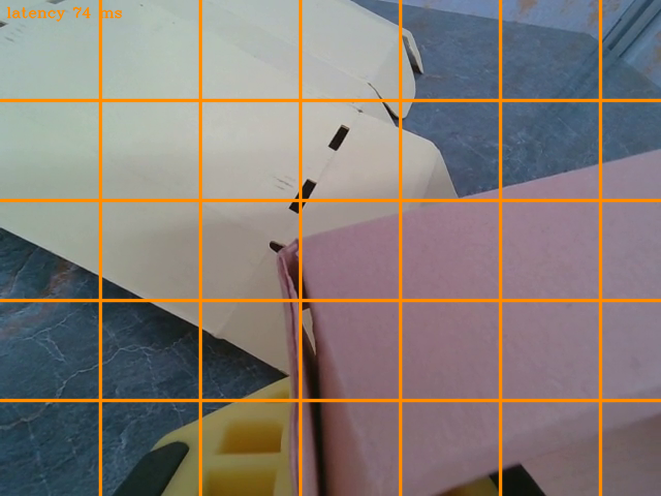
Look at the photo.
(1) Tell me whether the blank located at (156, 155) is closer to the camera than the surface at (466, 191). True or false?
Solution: true
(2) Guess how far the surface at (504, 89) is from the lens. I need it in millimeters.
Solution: around 363 mm
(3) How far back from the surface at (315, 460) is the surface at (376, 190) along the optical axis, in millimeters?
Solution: around 117 mm
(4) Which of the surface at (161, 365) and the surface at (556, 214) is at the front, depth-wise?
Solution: the surface at (556, 214)
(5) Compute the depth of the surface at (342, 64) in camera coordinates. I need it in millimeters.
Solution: around 246 mm
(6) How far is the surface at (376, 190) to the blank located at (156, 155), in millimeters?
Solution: around 90 mm
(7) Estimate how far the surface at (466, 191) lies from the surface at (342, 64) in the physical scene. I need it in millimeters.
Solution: around 108 mm
